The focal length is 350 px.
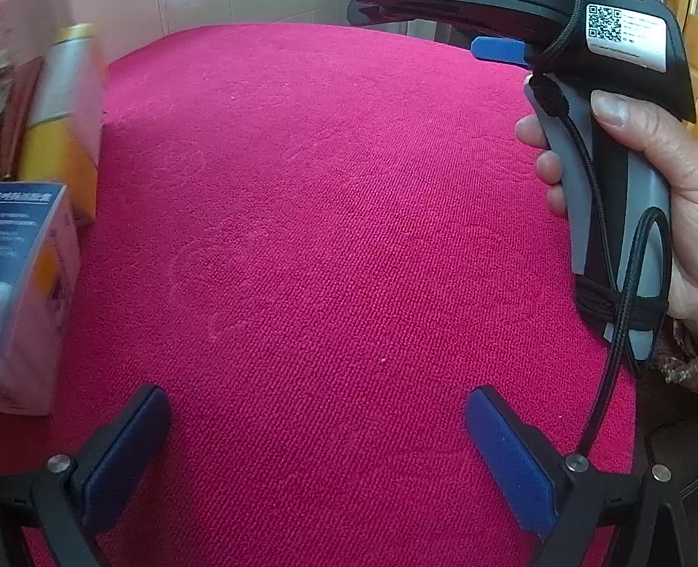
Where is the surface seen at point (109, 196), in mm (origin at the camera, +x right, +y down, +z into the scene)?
(-131, -49, 159)

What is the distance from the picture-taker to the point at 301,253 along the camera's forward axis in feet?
0.460

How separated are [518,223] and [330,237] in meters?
0.095

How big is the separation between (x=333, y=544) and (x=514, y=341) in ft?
0.306

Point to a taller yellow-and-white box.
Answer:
(65,126)

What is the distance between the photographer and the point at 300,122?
0.208m

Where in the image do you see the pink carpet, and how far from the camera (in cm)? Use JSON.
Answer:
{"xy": [323, 241], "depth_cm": 14.5}

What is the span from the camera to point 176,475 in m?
0.086

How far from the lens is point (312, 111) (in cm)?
22.0

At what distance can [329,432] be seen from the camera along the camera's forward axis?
9.9 centimetres

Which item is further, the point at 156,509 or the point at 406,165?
the point at 406,165

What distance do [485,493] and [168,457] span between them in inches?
3.88

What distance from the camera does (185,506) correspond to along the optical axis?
81 millimetres

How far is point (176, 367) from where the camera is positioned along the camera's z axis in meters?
0.107

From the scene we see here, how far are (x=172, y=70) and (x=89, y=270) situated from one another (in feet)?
0.912

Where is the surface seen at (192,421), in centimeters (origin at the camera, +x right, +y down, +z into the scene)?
(-4.8, 4.4, 9.7)

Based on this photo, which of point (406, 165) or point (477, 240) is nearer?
point (477, 240)

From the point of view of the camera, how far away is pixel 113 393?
0.321 feet

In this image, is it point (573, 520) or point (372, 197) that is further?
point (372, 197)
